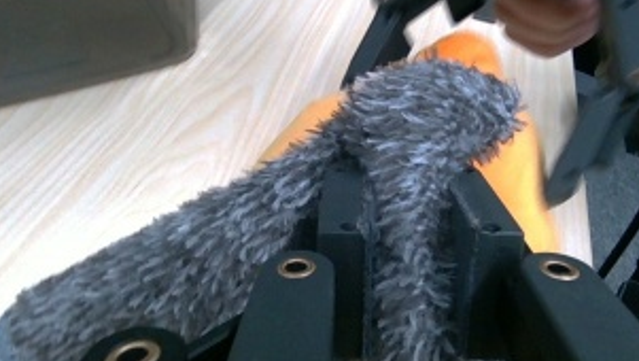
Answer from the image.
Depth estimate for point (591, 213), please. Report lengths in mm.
approx. 1140 millimeters

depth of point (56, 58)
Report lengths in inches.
approx. 11.1 inches

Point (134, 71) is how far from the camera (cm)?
approx. 31.7 centimeters

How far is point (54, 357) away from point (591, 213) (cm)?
approx. 128.9 centimeters

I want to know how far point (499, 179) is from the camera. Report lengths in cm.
approx. 12.0 centimeters

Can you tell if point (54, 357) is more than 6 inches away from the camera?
no

